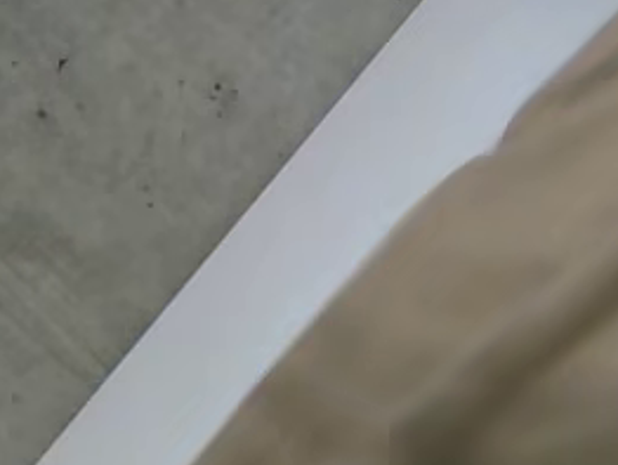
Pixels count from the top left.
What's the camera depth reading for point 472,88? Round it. about 53 cm
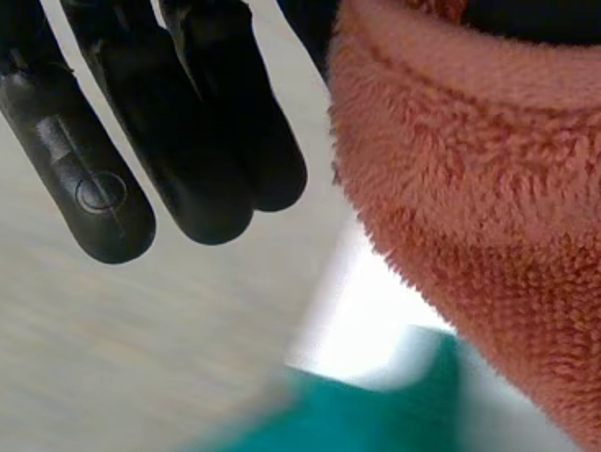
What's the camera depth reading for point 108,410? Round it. about 51 cm
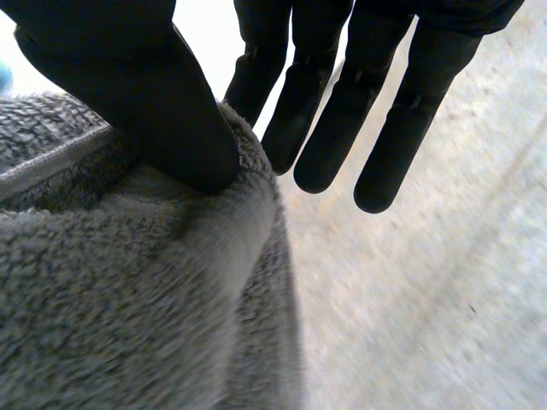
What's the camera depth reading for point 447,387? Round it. about 57 cm
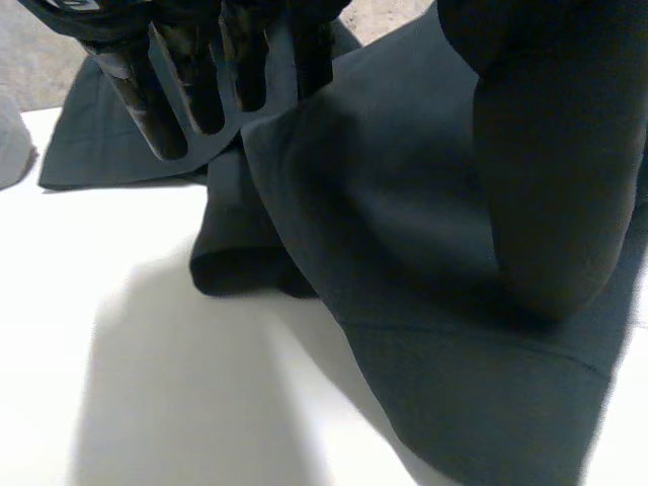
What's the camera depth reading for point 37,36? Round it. about 55 cm
